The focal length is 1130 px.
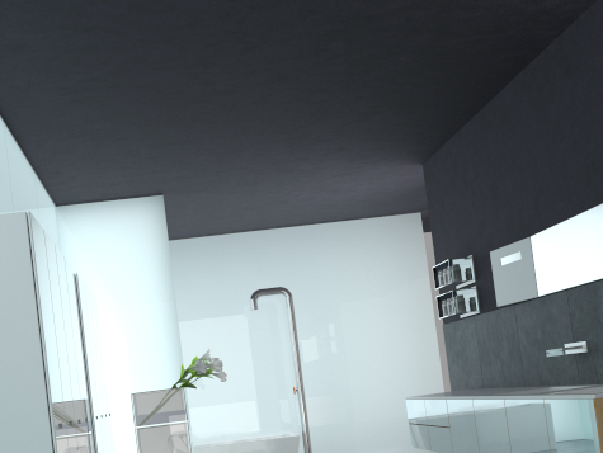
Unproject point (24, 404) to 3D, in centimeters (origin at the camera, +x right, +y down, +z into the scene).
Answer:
(-162, 103, 645)

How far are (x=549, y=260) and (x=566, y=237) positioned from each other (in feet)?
1.60

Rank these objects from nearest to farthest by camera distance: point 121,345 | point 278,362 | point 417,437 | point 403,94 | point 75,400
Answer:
point 75,400, point 403,94, point 417,437, point 121,345, point 278,362

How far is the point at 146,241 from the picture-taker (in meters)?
13.2

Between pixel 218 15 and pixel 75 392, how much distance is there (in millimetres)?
2890

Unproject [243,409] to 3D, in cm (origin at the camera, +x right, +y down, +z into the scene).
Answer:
(-88, 275, 1677)

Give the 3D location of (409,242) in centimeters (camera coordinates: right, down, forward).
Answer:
(165, 26, 1745)

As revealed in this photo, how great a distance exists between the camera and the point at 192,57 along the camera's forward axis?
8.21 meters

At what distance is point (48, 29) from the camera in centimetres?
722

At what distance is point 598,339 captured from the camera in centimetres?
863

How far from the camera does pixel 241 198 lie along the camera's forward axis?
14.3m

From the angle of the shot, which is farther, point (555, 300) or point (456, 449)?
point (456, 449)

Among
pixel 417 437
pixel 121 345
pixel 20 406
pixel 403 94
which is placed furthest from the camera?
pixel 121 345

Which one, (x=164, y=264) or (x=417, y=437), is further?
(x=164, y=264)

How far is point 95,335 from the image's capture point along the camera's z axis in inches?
444

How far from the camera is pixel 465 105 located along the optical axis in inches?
428

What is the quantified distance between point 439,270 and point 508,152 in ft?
8.08

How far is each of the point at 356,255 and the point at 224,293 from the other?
6.92ft

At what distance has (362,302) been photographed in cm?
1722

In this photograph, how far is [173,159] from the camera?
452 inches

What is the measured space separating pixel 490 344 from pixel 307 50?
4364 mm

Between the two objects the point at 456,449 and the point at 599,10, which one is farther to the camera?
the point at 456,449

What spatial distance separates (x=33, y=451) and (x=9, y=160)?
11.5 feet
